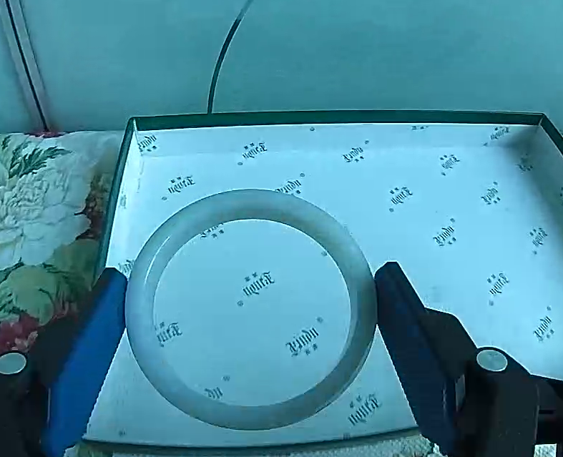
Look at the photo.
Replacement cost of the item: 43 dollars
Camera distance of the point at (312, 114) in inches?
The estimated depth of the point at (312, 114) from the camera is 11.8 inches.

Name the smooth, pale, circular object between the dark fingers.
A pale ring, like a bangle

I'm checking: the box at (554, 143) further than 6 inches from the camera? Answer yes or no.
Yes

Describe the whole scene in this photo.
A pale, smooth ring lies in a shallow white box or lid with a dark green rim and small dark lettering printed all over it. Two dark gripper fingers reach in from the left and right sides of the ring. Floral fabric is visible at the left, and a plain blue-green surface is behind the box.

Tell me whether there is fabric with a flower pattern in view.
Yes, there is floral fabric at the left side of the photo.

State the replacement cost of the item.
The replacement cost of the item is 43 dollars.

